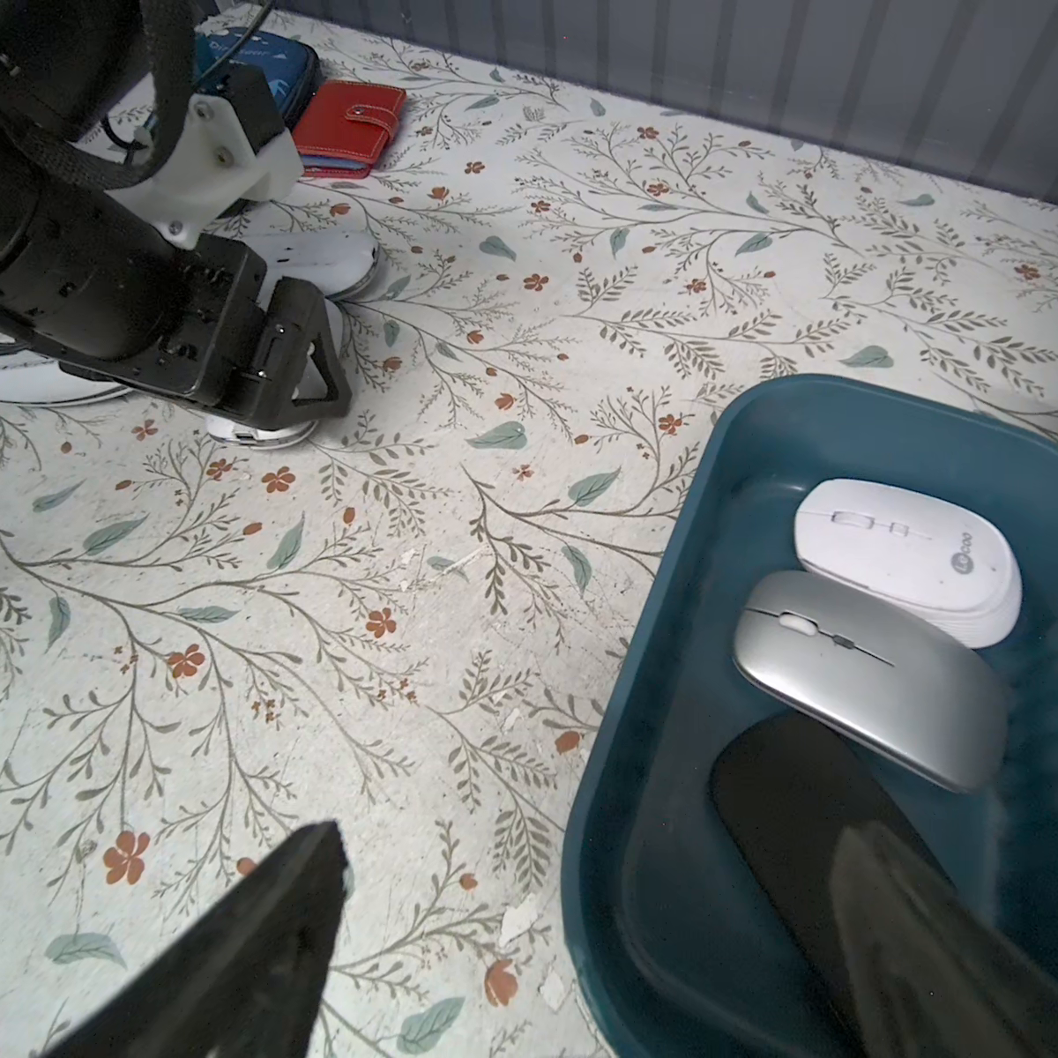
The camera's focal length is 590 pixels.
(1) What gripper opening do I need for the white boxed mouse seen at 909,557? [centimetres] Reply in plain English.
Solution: Just about 5.3cm.
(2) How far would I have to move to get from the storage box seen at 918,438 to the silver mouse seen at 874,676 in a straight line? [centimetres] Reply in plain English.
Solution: 10.2cm or so.
